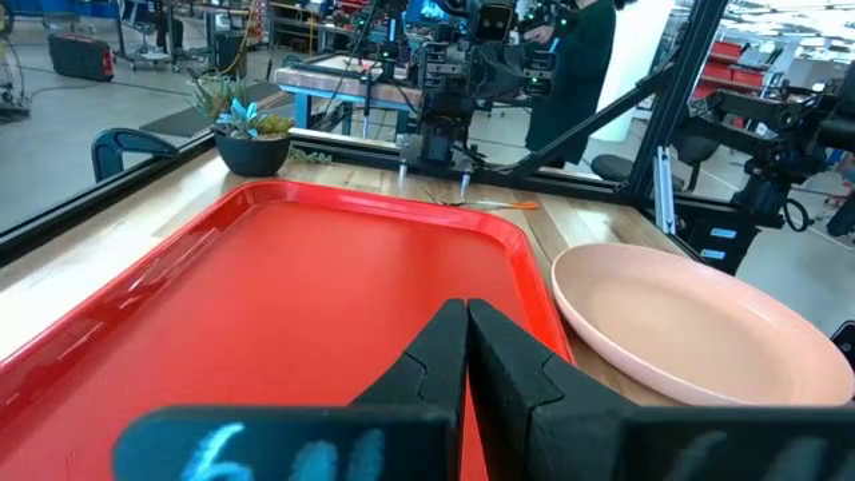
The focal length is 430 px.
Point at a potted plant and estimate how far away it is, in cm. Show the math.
Pixel: (250, 132)
Opposite edges: (220, 155), (255, 104)
Size in pixels = sqrt((255 - 220)^2 + (155 - 104)^2) = 62 px
Actual size: about 8.5 cm
Depth = focal length * actual size / size in pixels = 430 * 8.5 / 62 = 59.0 cm
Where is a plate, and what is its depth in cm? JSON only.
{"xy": [711, 342], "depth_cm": 41.6}
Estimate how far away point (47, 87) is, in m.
3.743
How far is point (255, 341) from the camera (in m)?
0.324
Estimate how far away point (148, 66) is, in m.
5.147
